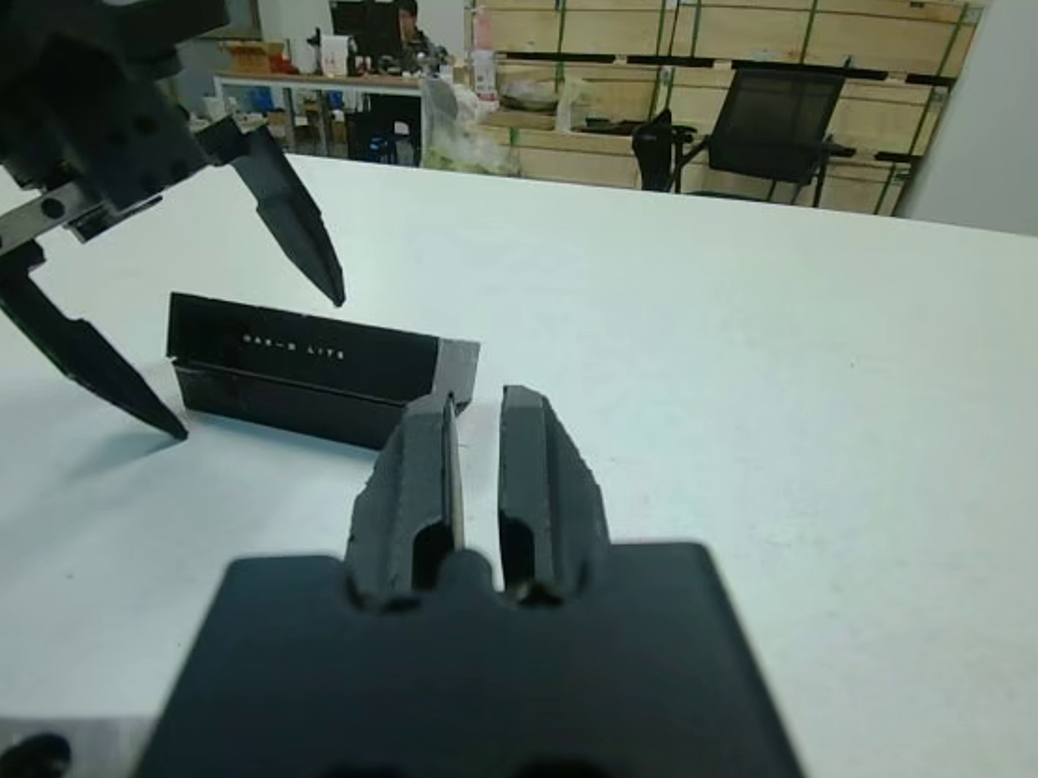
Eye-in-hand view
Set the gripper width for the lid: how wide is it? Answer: 25mm
